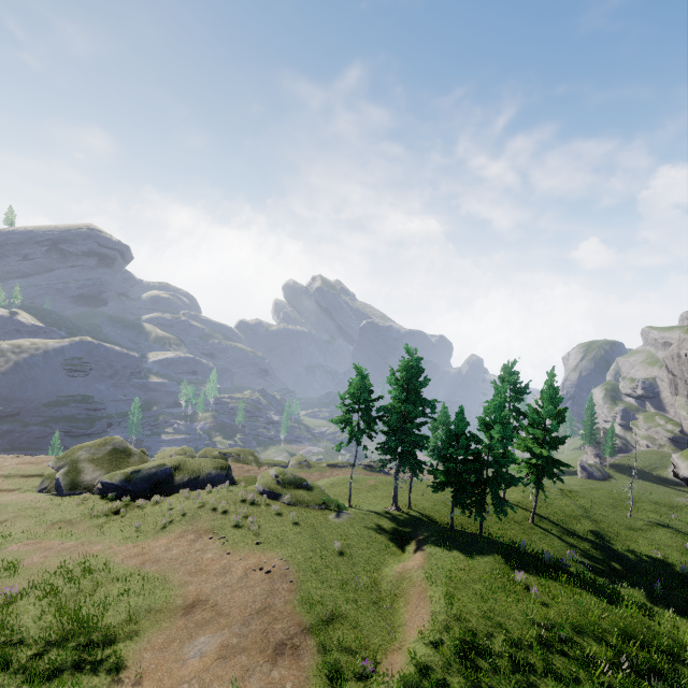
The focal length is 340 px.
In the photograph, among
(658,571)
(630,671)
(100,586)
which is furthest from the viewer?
(658,571)

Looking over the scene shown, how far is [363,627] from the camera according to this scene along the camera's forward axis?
54.7 feet

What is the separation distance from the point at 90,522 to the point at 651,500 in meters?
54.3

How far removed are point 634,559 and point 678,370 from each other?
6958cm

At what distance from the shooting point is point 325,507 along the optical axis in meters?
27.6

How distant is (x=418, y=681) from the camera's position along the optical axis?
42.0 feet

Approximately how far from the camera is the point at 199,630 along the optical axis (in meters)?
15.8

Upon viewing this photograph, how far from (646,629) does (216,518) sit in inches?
1000

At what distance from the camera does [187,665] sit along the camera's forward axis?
45.1ft

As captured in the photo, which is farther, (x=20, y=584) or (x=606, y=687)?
(x=20, y=584)

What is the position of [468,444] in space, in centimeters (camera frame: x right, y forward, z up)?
(899, 2491, -728)

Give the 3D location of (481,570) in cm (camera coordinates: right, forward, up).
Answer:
(753, 1889, -1243)

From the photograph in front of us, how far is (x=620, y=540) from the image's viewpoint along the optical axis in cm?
2891

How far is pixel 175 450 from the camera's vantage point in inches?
2304

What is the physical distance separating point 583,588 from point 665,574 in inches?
492

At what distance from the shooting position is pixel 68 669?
44.2 feet

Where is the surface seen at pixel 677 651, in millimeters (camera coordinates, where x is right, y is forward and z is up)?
(14449, 14891, -13332)

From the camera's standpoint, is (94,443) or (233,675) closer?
(233,675)

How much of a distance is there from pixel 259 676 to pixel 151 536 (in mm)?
15365

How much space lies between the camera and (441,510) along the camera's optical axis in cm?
3014

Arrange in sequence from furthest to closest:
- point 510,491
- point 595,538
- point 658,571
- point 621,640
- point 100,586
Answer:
point 510,491 > point 595,538 > point 658,571 > point 100,586 > point 621,640

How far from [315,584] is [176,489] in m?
18.8

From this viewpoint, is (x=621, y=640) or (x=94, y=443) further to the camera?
(x=94, y=443)
